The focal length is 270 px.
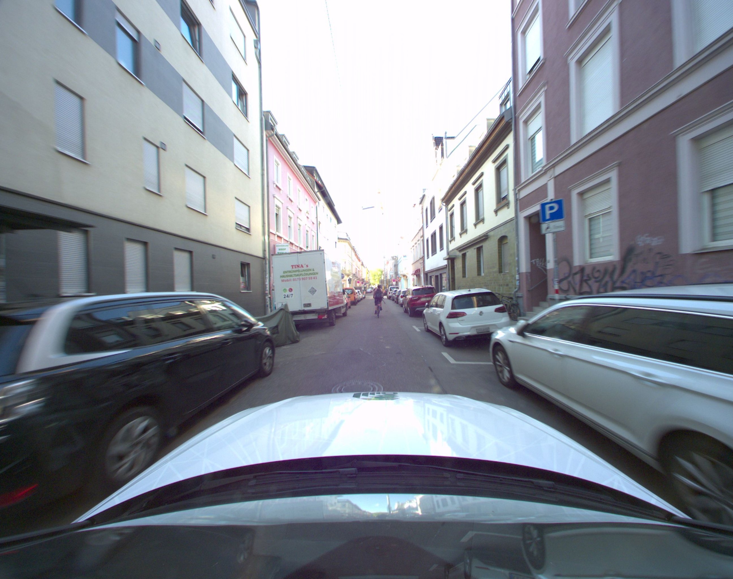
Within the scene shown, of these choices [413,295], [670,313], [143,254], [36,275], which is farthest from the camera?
[413,295]

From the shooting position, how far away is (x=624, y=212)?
615cm

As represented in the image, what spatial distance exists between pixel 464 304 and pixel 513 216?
616cm

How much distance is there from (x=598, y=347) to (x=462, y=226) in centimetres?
1677

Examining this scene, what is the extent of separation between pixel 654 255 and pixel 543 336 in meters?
4.42

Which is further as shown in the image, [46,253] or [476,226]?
[476,226]

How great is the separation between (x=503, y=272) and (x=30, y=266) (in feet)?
47.3

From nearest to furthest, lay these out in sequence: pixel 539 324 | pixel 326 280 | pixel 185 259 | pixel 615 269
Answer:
1. pixel 539 324
2. pixel 615 269
3. pixel 185 259
4. pixel 326 280

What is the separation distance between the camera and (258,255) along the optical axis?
1477cm

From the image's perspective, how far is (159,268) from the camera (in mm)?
7941

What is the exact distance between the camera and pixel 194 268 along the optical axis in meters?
9.44

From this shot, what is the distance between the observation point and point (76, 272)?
19.1 ft

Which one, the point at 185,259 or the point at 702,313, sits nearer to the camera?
the point at 702,313

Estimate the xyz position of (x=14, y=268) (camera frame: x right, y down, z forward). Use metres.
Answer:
(-6.16, -0.33, 4.74)

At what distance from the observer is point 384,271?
67760 mm

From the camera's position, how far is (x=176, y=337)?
9.98ft

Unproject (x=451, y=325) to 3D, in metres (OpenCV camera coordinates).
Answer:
(2.04, 0.96, 7.03)

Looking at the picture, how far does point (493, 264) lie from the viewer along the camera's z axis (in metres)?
13.2

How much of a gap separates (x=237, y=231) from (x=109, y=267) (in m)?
6.52

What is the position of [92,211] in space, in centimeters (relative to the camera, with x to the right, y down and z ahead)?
(-614, -165, 603)

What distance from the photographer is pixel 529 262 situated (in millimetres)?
10406

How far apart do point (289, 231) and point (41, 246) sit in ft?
51.7

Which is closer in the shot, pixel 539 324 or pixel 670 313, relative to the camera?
pixel 670 313
